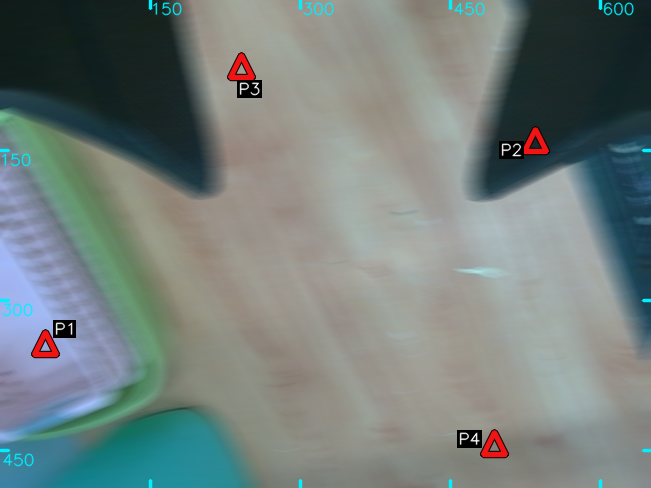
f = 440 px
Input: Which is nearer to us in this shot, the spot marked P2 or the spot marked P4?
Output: spot marked P2
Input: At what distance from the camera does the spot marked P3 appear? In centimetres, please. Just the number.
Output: 41.7
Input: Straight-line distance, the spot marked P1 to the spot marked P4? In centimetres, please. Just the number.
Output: 53.2
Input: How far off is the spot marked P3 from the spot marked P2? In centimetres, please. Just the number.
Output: 36.7
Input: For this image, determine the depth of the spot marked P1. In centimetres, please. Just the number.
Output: 51.8
